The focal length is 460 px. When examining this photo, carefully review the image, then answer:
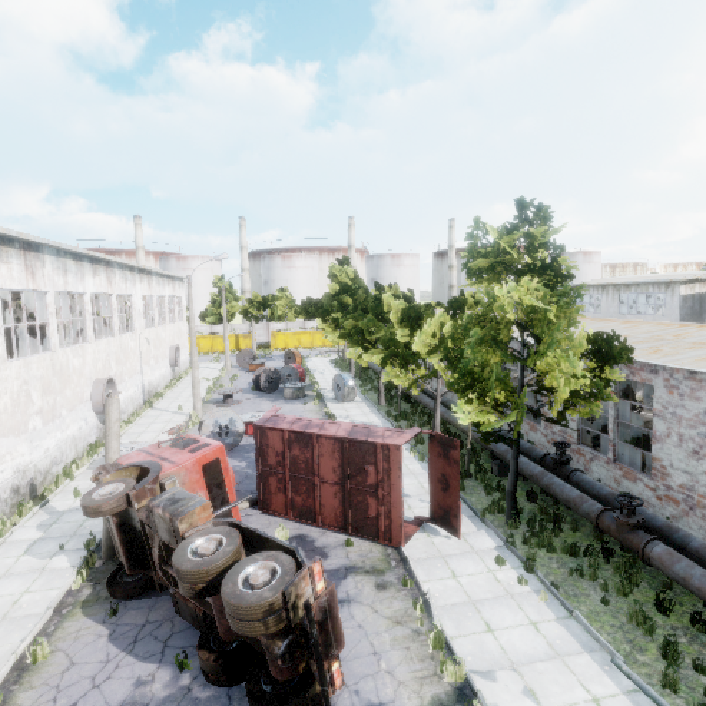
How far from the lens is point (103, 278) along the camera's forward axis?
26.4 metres

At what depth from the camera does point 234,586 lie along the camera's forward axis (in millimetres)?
7757

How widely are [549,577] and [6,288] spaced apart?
1995cm

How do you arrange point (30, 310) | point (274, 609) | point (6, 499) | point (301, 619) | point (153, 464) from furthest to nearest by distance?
point (30, 310), point (6, 499), point (153, 464), point (301, 619), point (274, 609)

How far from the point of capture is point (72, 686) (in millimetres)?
9163

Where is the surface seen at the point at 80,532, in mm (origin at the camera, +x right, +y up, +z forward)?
(-8856, -5833, 15300)

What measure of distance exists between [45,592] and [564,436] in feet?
60.8

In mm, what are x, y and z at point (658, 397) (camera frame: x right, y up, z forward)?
(9704, -1408, 14352)

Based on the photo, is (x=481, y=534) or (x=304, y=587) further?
(x=481, y=534)

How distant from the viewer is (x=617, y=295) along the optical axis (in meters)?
45.5

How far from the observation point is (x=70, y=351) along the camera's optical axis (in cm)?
2179

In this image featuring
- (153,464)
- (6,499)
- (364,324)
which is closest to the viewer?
(153,464)

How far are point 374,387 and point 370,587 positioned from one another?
2523 centimetres

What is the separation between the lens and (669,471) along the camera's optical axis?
46.3 ft

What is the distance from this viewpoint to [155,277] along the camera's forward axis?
38072 mm

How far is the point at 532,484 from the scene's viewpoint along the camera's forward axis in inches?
690

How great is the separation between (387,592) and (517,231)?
10087 mm

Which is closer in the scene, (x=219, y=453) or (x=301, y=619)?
(x=301, y=619)

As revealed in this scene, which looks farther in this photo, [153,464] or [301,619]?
[153,464]

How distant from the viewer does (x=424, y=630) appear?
10.2m

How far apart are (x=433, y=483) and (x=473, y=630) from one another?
4.83 metres

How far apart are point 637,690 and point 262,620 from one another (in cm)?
704

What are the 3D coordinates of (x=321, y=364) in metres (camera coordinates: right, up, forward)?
(-3.45, -1.26, 51.33)
